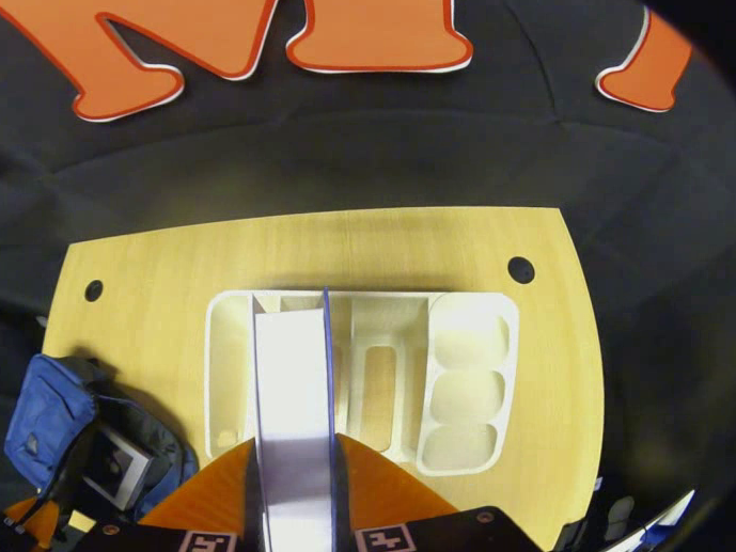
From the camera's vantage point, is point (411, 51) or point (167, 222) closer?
point (411, 51)

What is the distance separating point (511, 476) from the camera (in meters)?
0.407

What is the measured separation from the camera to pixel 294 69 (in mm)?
216

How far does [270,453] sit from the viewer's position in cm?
11.6

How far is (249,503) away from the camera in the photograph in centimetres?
8.0

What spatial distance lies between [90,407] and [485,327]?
564 mm

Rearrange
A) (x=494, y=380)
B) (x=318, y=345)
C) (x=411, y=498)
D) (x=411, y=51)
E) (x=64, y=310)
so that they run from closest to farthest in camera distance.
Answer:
1. (x=411, y=498)
2. (x=318, y=345)
3. (x=411, y=51)
4. (x=494, y=380)
5. (x=64, y=310)

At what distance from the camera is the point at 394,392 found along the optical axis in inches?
18.48

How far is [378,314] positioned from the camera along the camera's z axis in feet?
1.317

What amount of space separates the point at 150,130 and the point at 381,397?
1.573 ft

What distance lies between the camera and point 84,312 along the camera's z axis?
0.502m

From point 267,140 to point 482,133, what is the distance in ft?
0.739

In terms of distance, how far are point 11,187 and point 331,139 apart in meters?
0.458

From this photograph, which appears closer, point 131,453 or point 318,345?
point 318,345

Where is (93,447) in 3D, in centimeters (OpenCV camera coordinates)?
(-43.7, 33.1, 36.1)

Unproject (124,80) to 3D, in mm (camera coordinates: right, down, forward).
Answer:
(-174, -184, 175)

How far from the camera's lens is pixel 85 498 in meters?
0.326

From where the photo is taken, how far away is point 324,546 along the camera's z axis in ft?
0.345

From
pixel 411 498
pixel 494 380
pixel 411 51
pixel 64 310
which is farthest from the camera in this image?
pixel 64 310

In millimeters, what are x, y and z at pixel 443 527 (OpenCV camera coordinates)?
(26, 72, 65)

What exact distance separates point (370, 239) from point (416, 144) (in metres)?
0.248

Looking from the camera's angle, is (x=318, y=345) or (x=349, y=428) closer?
(x=318, y=345)

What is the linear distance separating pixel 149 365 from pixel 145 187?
336mm
